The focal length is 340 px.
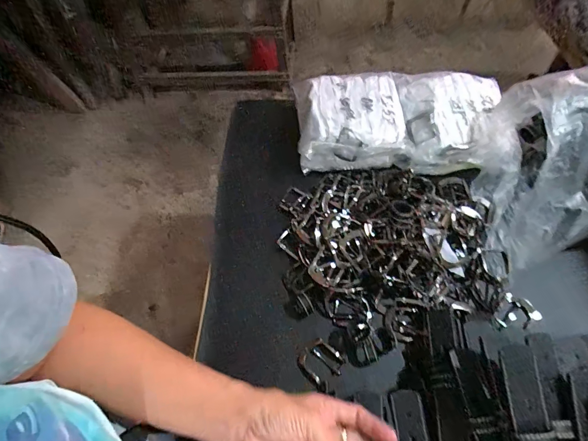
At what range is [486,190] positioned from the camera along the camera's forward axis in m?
0.57

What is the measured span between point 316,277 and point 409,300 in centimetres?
13.0

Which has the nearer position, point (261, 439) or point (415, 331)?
point (261, 439)

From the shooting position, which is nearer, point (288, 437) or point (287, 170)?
point (288, 437)

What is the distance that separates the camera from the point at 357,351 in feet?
1.46

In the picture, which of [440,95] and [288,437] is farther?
[440,95]

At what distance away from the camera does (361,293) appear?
467 mm

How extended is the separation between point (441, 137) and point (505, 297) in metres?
0.25

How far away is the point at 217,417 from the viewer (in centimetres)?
29.6

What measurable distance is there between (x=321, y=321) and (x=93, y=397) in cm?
27.3

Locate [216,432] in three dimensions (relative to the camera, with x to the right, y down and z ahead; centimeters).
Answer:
(-6.8, 18.4, 29.5)

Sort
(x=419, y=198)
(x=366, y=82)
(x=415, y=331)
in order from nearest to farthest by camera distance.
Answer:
1. (x=415, y=331)
2. (x=419, y=198)
3. (x=366, y=82)

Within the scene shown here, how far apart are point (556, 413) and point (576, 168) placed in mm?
286

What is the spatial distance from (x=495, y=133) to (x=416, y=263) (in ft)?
0.81

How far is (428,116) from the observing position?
538 mm

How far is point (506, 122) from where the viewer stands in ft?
1.66

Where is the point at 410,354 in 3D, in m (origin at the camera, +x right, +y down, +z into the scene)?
(0.150, 0.173, 0.439)

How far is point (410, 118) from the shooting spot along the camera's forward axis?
555 mm

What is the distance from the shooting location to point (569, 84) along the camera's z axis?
1.391 ft

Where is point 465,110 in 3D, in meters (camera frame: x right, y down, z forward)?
(0.277, -0.177, 0.551)

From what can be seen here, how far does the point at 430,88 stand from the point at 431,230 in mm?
252

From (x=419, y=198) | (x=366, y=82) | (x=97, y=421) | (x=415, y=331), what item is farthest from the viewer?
(x=366, y=82)

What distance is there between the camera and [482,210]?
55.1 centimetres
